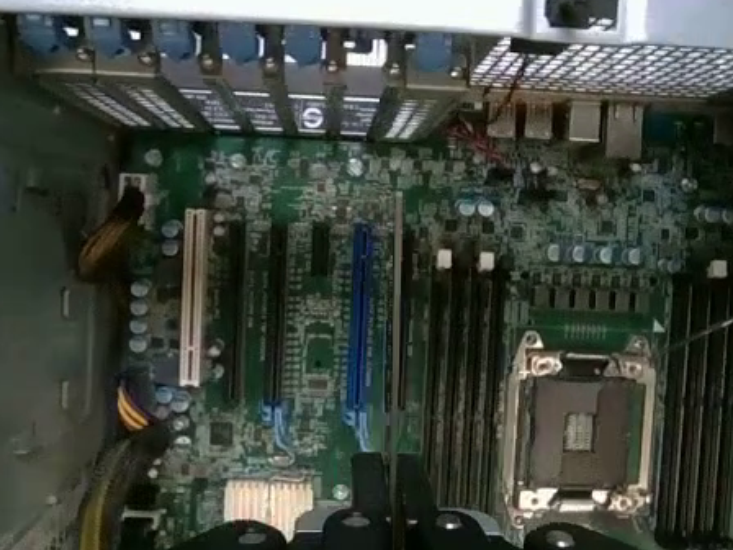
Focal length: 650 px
Guess how far point 357,431 is from the lens.
A. 8.6 cm
B. 32.1 cm
C. 16.7 cm
D. 4.5 cm

B

Give the 3D distance separating point 620,339 and point 390,154.
A. 7.4 cm
B. 15.1 cm

B

Are the camera and point 116,192 more than 80 cm apart?
A. Yes
B. No

B

Is point 69,392 farther from the camera than point 355,393, or is it the other way around?
A. point 69,392
B. point 355,393

B

Depth estimate for point 620,339, please.
A. 19.7 cm
B. 33.4 cm

B

Estimate the distance from the camera to point 84,77.
A. 4.9 cm
B. 21.1 cm
C. 10.1 cm
D. 2.3 cm

B

